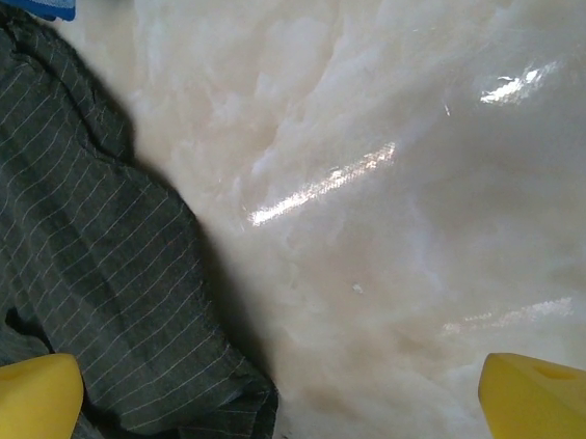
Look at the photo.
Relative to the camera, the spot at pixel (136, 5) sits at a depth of 19 cm.
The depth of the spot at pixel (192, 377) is 23 cm.
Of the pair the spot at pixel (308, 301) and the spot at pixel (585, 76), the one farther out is the spot at pixel (308, 301).
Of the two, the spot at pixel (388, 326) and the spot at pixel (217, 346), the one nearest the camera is the spot at pixel (388, 326).
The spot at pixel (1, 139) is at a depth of 27 cm.
